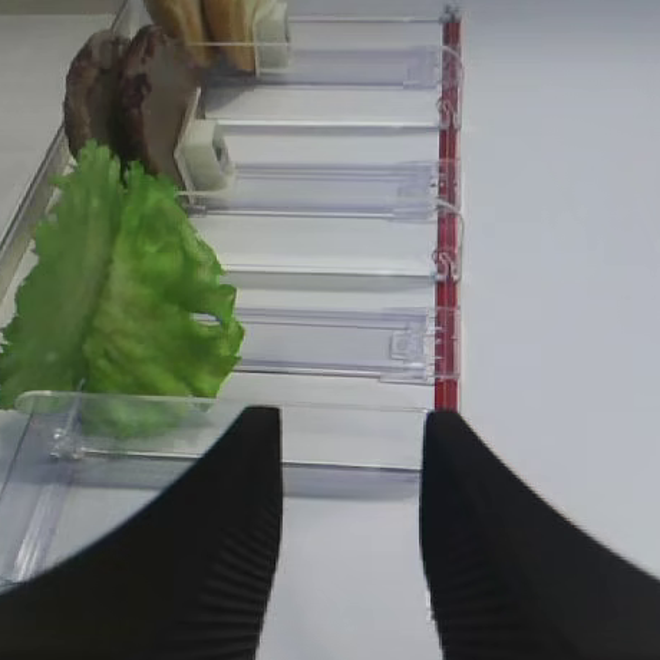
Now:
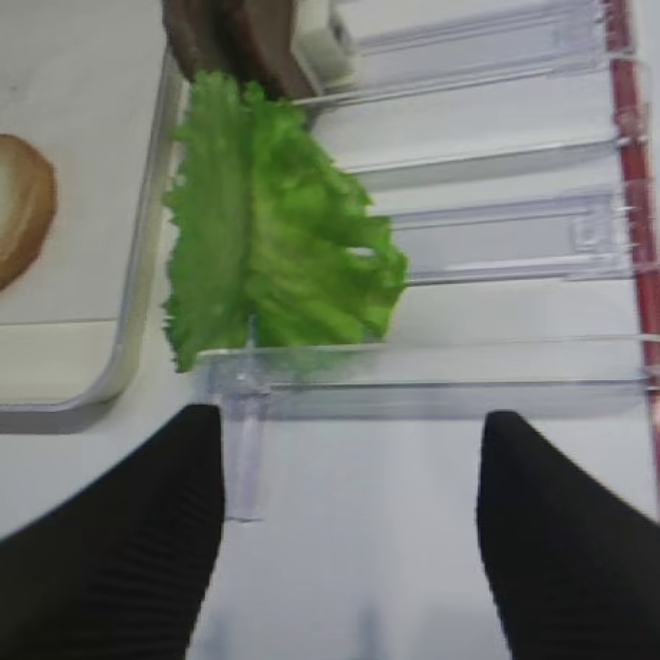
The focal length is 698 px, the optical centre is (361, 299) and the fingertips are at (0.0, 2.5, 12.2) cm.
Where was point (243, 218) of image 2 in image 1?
[97, 277]
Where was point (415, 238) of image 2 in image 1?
[255, 334]
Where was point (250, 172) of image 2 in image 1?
[114, 239]
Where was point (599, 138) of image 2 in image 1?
[422, 272]
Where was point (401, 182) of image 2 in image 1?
[251, 286]
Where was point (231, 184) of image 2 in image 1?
[95, 242]
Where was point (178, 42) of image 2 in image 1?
[73, 122]
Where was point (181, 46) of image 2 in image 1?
[75, 126]
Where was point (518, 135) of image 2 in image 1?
[358, 261]
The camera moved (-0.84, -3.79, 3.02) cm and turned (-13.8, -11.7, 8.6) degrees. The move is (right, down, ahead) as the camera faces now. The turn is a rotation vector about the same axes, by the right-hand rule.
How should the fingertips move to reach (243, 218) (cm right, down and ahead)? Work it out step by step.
Match in image 1: (97, 277)
Lens distortion: small
With the camera's turn undone = (97, 277) rotated by (13.8, 11.7, -8.6) degrees = (232, 139)
Parallax in y = 139 - 218 = -79 px
Pixels from centre = 139 - 299 = -160 px
Depth = (focal length * move down - pixels from centre * move ahead) / parallax = (698 * (-3.79) - (-160) * 3.02) / (-79) = (-2645.42 - (-483.2)) / (-79) = -2162.22 / (-79) = 27.4 cm
Right of the camera = (x - centre x) * depth / focal length = (243 - 361) * 27.4 / 698 = -4.6 cm
Down from the camera = (y - centre y) * depth / focal length = (218 - 299) * 27.4 / 698 = -3.2 cm
Offset = (right, down, depth) - fingertips = (-4.6, -3.2, 27.4) - (0.0, 2.5, 12.2) = (-4.6, -5.7, 15.2) cm
Between the fingers? no
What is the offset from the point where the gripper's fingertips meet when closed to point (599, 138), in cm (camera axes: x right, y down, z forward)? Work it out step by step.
Match in image 1: (422, 272)
Lens distortion: small
With the camera's turn undone = (422, 272) rotated by (13.8, 11.7, -8.6) degrees = (558, 73)
Parallax in y = 73 - 138 = -65 px
Pixels from centre = 73 - 299 = -226 px
Depth = (focal length * move down - pixels from centre * move ahead) / parallax = (698 * (-3.79) - (-226) * 3.02) / (-65) = (-2645.42 - (-682.52)) / (-65) = -1962.9 / (-65) = 30.2 cm
Right of the camera ≈ 10.2 cm
Down from the camera ≈ -6.9 cm
Offset = (right, down, depth) - fingertips = (10.2, -6.9, 30.2) - (0.0, 2.5, 12.2) = (10.2, -9.4, 18.0) cm
Between the fingers? no
